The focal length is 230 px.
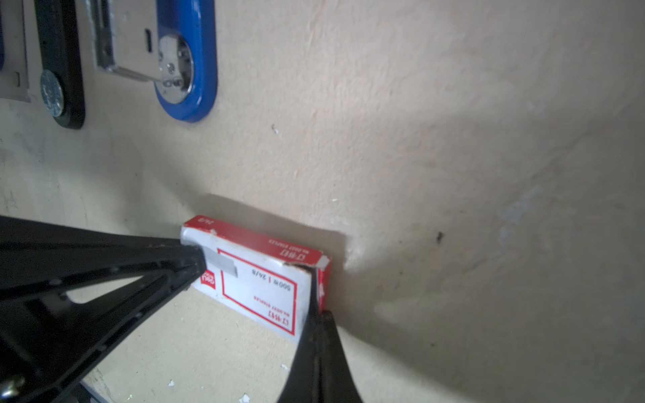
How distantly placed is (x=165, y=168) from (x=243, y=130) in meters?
0.064

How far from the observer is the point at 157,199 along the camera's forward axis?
143 millimetres

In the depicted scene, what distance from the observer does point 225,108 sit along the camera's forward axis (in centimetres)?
10.9

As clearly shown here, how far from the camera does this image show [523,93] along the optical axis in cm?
6.3

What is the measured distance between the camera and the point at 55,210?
0.213 m

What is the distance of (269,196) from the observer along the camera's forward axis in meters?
0.106

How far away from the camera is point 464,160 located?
0.236 ft

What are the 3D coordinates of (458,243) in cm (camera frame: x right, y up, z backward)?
(4.7, -1.4, -7.7)

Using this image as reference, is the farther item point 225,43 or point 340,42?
point 225,43

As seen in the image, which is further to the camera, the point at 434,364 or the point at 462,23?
the point at 434,364

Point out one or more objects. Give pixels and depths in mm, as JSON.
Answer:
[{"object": "staple box", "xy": [258, 279], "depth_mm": 97}]

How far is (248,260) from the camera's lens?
9.7 centimetres

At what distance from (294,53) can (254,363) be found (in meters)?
0.152

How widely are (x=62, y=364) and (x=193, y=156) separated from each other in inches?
3.72

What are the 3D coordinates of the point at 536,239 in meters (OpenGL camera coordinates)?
(0.066, -0.011, -0.068)

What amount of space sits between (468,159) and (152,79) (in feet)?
0.411

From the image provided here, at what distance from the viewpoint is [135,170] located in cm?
14.8

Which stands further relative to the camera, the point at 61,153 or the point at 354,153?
the point at 61,153
